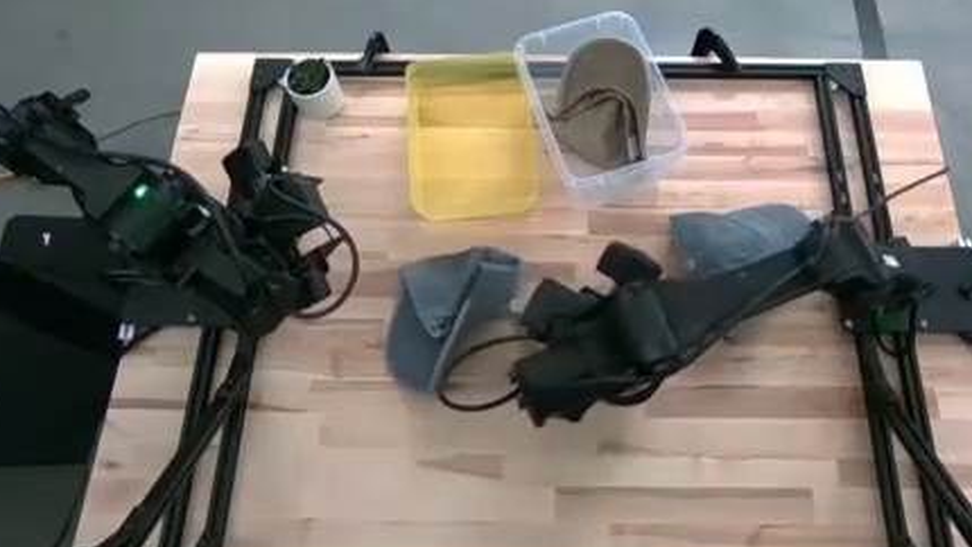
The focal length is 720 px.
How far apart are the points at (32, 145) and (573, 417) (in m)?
0.56
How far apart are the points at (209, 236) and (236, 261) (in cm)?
3.1
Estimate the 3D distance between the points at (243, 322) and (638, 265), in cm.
38.1
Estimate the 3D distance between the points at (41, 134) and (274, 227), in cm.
21.5
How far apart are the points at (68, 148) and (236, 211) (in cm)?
14.7
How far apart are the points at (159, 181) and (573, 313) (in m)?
0.39
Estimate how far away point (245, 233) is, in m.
0.68
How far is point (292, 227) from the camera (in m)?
0.69
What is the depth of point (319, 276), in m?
0.73
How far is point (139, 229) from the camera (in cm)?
57.6
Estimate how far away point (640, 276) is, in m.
0.75
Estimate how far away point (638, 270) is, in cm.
74.9
